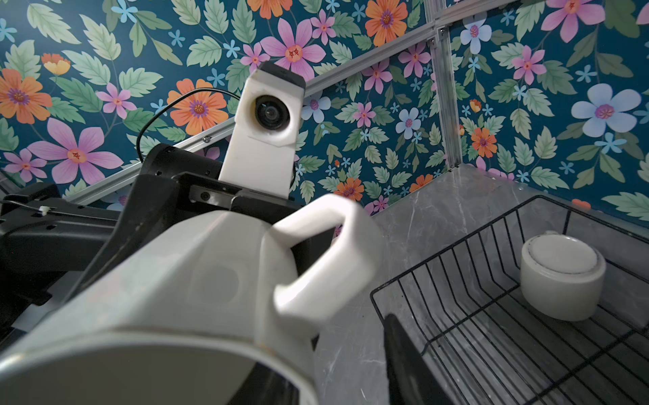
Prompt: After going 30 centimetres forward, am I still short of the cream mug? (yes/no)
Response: No.

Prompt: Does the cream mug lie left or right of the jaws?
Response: Right.

